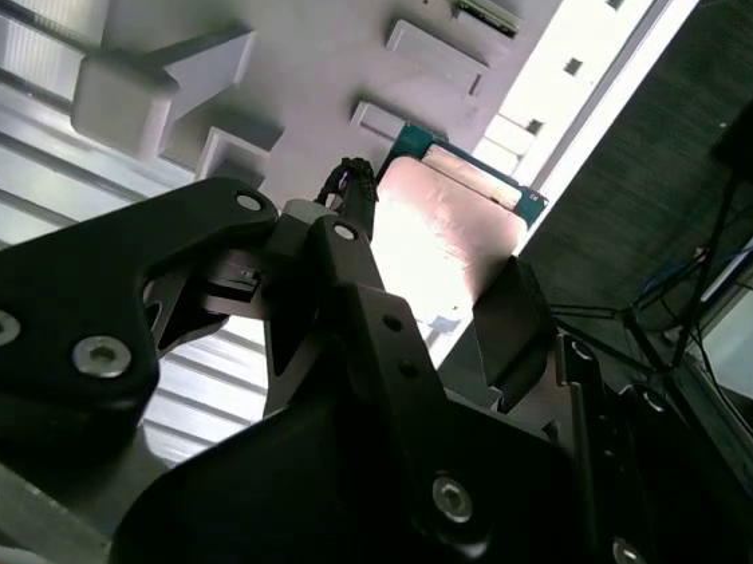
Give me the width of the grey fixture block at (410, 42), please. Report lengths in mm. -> 16mm wide.
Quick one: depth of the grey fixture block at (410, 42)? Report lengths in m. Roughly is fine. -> 0.28m.
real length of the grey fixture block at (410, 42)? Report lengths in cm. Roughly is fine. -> I make the grey fixture block at (410, 42) about 5cm.
